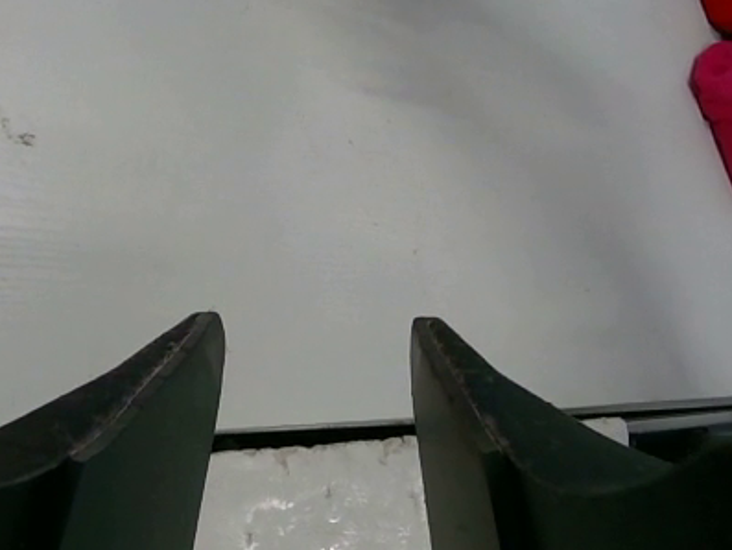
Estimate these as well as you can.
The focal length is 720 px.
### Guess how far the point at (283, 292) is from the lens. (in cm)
40.7 centimetres

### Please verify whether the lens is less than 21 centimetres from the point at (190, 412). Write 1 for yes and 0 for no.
1

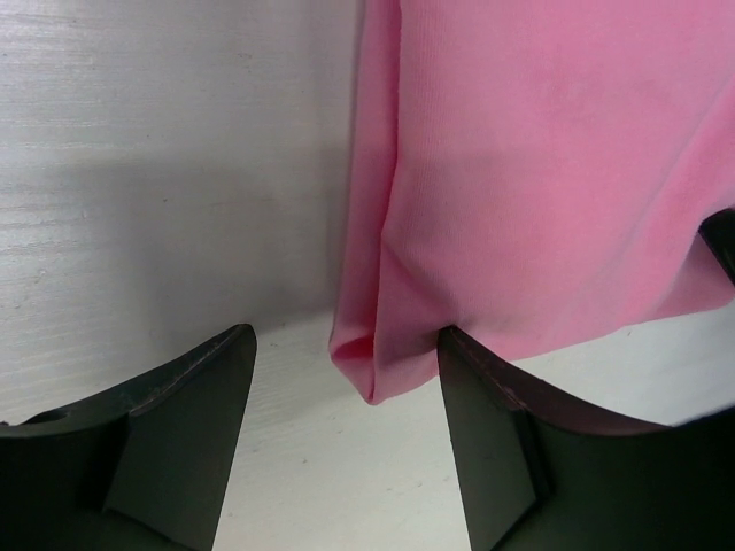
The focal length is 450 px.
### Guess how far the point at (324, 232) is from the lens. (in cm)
14.1 centimetres

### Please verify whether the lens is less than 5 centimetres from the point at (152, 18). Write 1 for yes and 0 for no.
0

